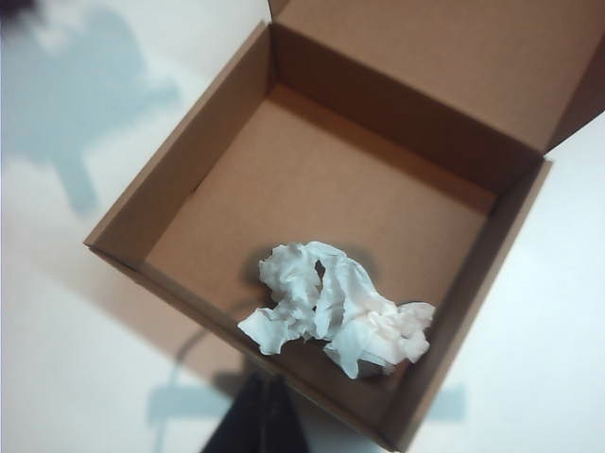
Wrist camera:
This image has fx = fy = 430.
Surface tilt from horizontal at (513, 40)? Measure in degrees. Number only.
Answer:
0
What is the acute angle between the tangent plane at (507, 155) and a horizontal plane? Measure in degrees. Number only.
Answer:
85
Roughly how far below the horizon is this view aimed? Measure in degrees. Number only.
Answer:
72
